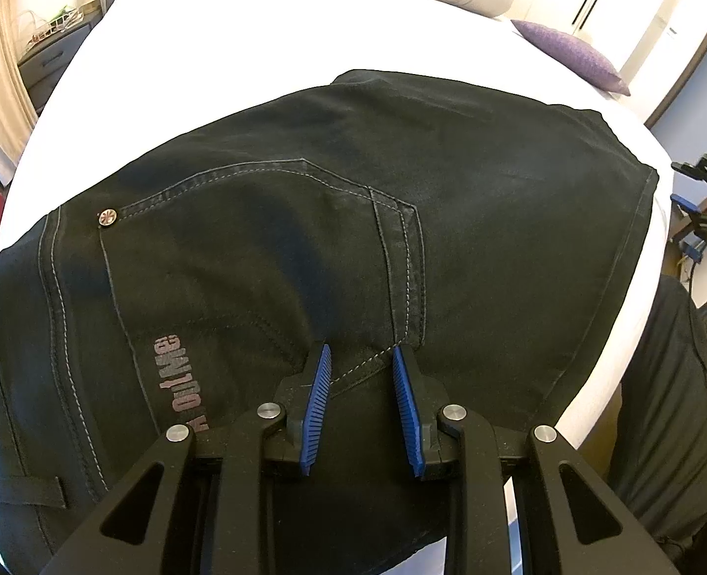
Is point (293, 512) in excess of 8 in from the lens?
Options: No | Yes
No

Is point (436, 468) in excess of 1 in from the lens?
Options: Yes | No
Yes

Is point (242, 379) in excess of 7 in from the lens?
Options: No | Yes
No

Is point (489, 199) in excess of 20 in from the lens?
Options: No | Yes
No

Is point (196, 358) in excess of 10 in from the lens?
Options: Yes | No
No

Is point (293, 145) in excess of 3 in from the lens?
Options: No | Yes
Yes

